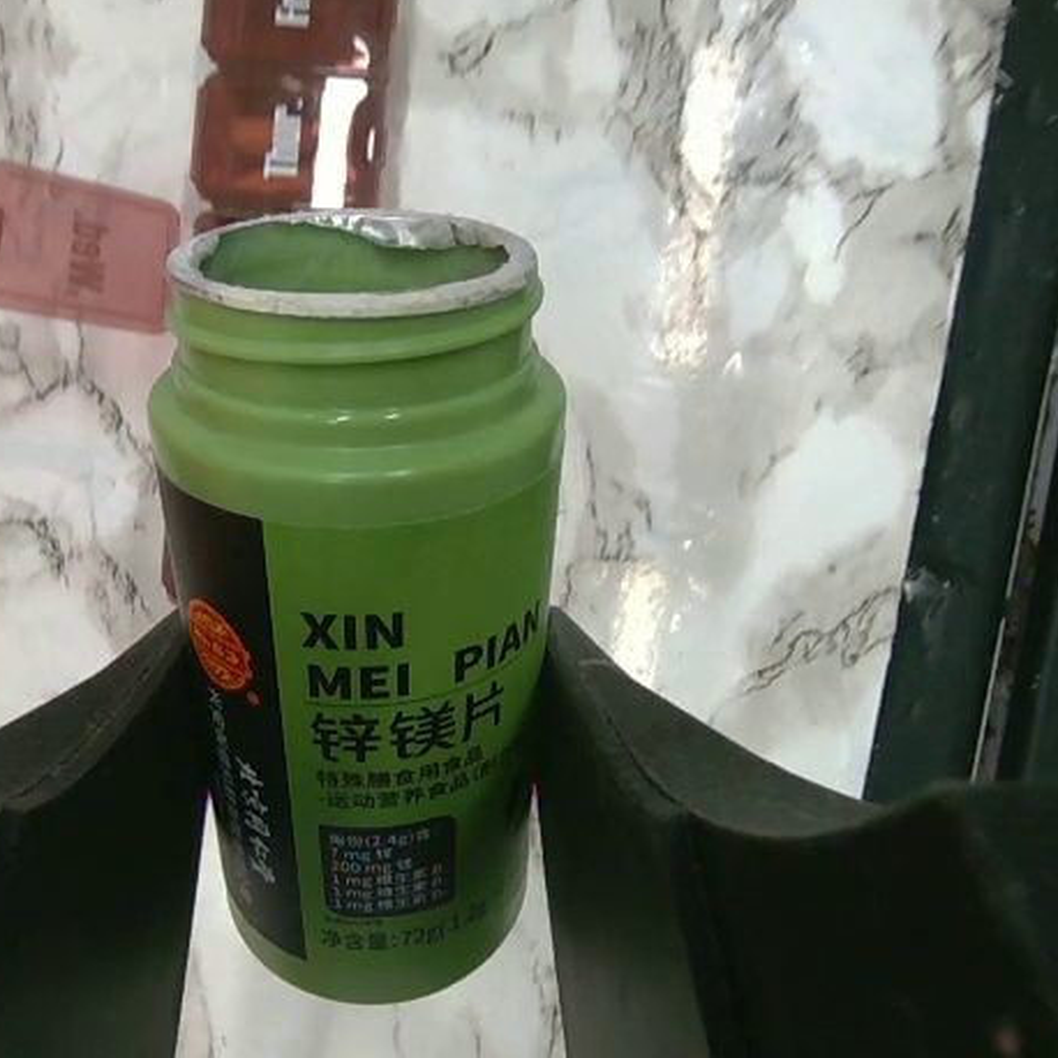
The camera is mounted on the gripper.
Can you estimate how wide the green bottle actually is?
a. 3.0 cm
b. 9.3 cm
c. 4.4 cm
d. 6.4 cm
c
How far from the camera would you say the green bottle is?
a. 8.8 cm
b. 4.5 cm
a
